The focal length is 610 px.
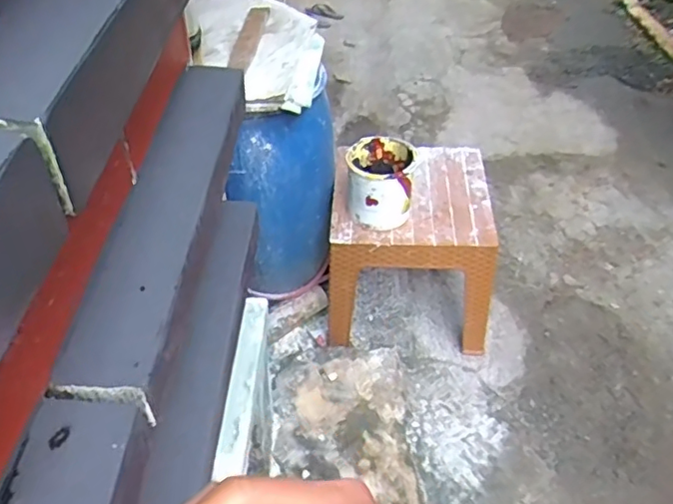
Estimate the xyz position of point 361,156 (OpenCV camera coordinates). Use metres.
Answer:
(0.070, -0.265, 1.671)

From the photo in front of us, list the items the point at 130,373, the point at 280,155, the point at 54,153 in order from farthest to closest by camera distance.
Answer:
1. the point at 280,155
2. the point at 130,373
3. the point at 54,153

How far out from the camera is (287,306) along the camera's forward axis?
6.431 feet

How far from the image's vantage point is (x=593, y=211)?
2537mm

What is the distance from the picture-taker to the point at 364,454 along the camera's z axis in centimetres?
170.4

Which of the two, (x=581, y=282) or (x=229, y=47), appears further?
(x=581, y=282)

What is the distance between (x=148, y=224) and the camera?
70.9 centimetres

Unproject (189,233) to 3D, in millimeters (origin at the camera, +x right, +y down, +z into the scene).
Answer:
(-172, -22, 707)

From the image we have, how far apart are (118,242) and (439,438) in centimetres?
133.0

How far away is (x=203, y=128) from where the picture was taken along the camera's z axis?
86.7 centimetres

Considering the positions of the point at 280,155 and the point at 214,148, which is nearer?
the point at 214,148

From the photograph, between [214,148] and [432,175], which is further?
[432,175]

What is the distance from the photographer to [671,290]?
2267mm

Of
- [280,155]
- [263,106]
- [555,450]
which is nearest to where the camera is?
[263,106]

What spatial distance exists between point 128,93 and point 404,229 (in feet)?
4.039

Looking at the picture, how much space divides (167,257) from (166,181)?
14.1 cm

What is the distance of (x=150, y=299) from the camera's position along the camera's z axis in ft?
2.049

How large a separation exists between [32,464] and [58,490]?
0.035 metres

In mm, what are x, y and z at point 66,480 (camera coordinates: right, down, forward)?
(-218, 185, 492)

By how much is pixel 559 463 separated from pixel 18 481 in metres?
1.578

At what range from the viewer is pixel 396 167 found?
5.517 feet

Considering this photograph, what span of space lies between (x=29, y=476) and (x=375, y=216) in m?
1.246

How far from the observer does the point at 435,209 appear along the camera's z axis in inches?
68.43
